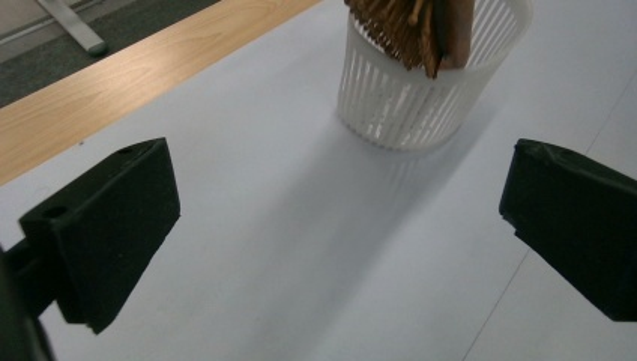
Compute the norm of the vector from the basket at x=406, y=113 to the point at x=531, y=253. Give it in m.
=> 0.135 metres
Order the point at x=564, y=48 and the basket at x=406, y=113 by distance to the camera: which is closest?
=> the basket at x=406, y=113
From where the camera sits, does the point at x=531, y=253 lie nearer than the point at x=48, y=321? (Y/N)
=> N
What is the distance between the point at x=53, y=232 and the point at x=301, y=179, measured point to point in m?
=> 0.199 metres
